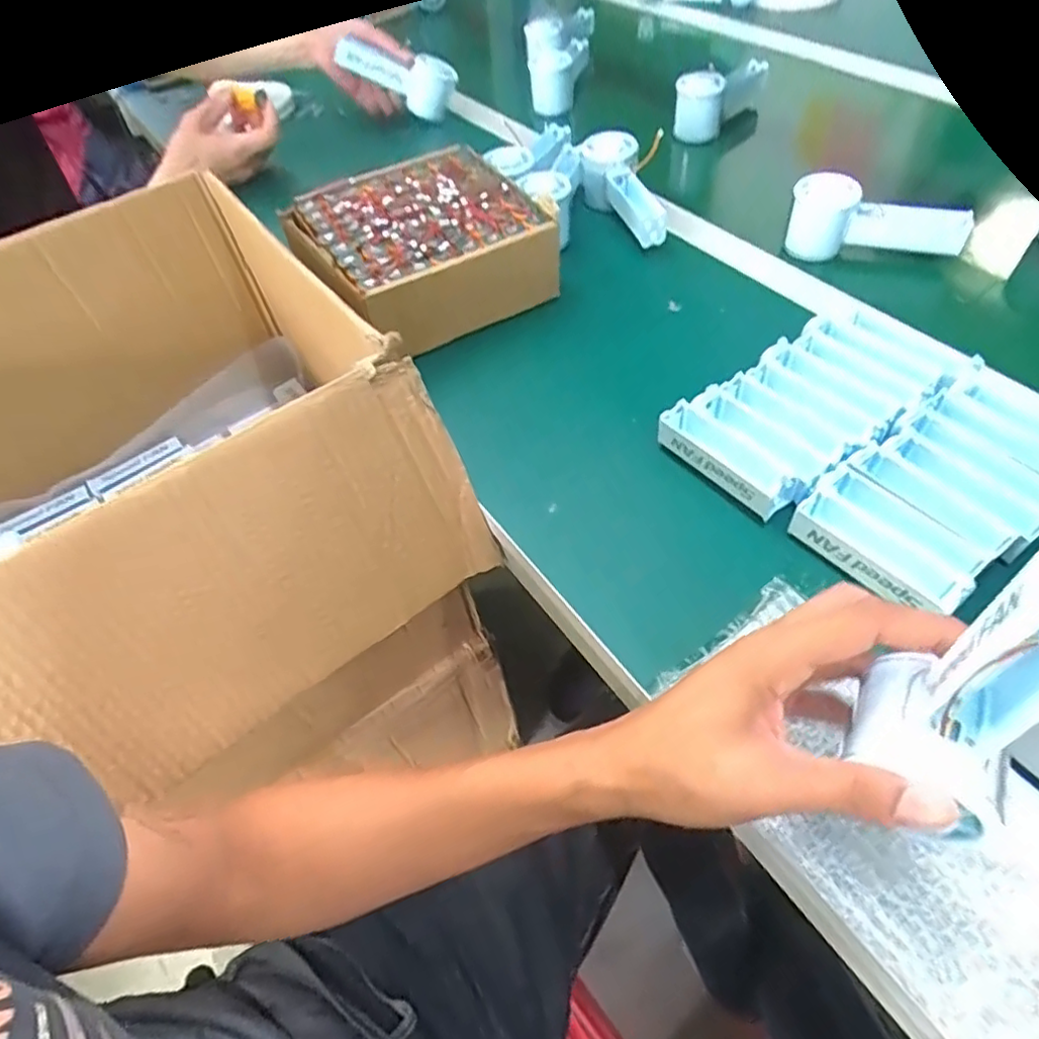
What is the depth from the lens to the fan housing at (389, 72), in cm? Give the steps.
Edges: (334, 49), (450, 97)
Real span parallel to the image plane ≈ 14.5 cm
Span in pixels = √((450 - 334)² + (97 - 49)²) = 126 px
Focal length ≈ 640 px
Depth = focal length · real span / span in pixels = 640 · 14.5 / 126 = 73.7 cm
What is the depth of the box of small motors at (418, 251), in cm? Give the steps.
Edges: (335, 293), (551, 203)
Real span parallel to the image plane ≈ 21.4 cm
Span in pixels = √((551 - 335)² + (293 - 203)²) = 234 px
Depth = focal length · real span / span in pixels = 640 · 21.4 / 234 = 58.5 cm
